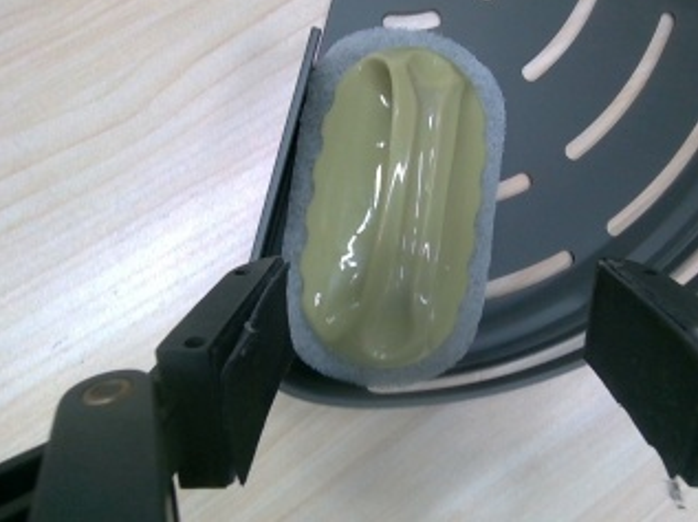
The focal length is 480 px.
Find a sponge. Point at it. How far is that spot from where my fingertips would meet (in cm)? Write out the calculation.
Where the fingertips would meet: pixel (432, 289), depth ≈ 11.4 cm
Sponge: pixel (404, 115), depth ≈ 16.2 cm
Ahead = object depth - fingertip depth = 16.2 - 11.4 = 4.8 cm
Right of the fingertips ≈ -0.6 cm
Down from the fingertips ≈ -5.6 cm
Distance = √(ahead² + right² + down²) = √(4.8² + (-0.6)² + (-5.6)²) = 7.4 cm
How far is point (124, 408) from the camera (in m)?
0.062
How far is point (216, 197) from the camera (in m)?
0.194
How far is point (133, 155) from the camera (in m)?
0.189
